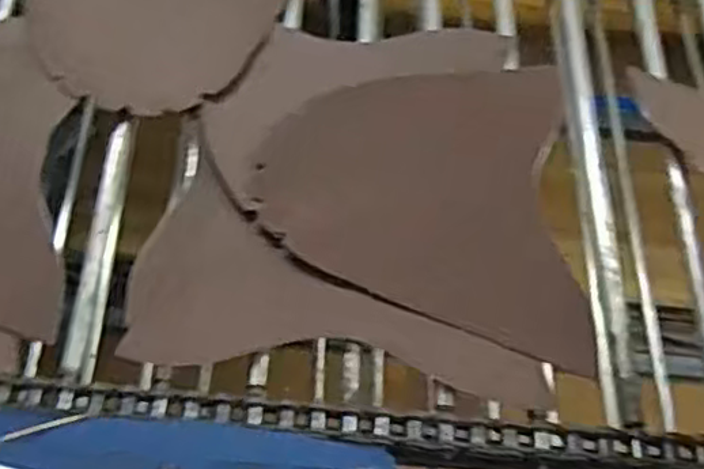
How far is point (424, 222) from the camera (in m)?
0.595
